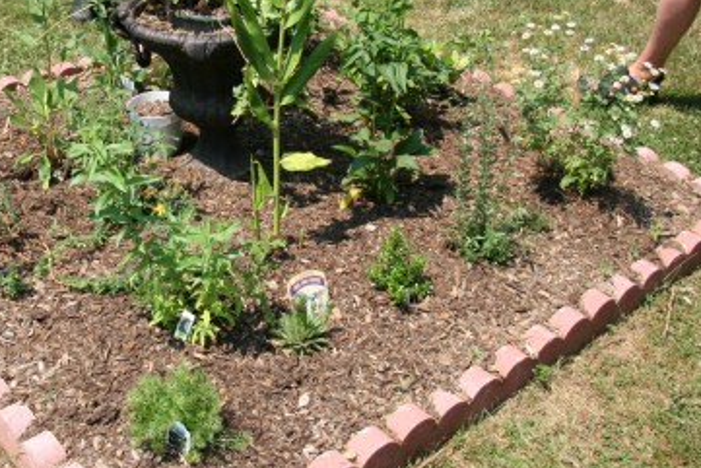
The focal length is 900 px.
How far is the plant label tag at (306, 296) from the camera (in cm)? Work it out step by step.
Endpoints: (315, 269), (315, 321)
Physical span: about 16.4 cm
Span in pixels = 321 - 269 = 52 px
Distance from the camera = focal length * physical span / span in pixels = 900 * 16.4 / 52 = 283.8 cm
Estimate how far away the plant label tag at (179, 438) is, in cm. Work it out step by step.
Endpoints: (180, 421), (180, 459)
Physical span: about 10.5 cm
Span in pixels = 459 - 421 = 38 px
Distance from the camera = focal length * physical span / span in pixels = 900 * 10.5 / 38 = 248.7 cm
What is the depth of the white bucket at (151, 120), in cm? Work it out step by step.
Endpoints: (147, 91), (166, 158)
Physical span: about 28.7 cm
Span in pixels = sqrt((166 - 147)^2 + (158 - 91)^2) = 70 px
Distance from the camera = focal length * physical span / span in pixels = 900 * 28.7 / 70 = 369.0 cm
